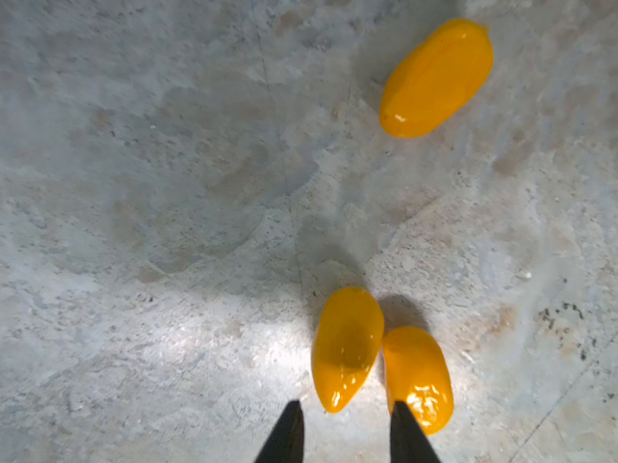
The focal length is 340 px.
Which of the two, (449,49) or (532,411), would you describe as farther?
(532,411)

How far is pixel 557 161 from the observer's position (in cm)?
11.8

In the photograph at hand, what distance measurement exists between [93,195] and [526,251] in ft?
0.511

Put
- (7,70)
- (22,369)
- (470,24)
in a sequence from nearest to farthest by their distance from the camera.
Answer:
1. (470,24)
2. (7,70)
3. (22,369)

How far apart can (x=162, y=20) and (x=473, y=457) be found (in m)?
0.196

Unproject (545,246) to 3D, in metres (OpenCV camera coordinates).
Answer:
(0.093, 0.006, 0.125)

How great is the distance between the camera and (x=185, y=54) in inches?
4.37

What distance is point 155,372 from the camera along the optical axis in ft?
0.442

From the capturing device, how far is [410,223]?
0.402 feet

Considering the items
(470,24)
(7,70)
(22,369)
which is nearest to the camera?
(470,24)

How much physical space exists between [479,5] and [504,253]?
8.3cm

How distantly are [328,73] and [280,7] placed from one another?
23 mm

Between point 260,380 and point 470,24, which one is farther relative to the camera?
point 260,380

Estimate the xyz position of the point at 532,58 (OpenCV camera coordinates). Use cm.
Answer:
(7.8, -5.7, 11.0)

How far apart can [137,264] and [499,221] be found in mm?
131

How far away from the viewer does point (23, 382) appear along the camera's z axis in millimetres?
135

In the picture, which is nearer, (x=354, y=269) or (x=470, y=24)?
(x=470, y=24)

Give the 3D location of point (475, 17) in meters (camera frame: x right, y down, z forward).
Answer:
(0.056, -0.067, 0.108)

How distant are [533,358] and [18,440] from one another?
0.201 meters

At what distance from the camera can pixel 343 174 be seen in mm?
119

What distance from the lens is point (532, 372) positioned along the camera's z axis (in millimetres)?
136

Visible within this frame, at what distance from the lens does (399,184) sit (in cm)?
12.0

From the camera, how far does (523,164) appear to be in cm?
11.8
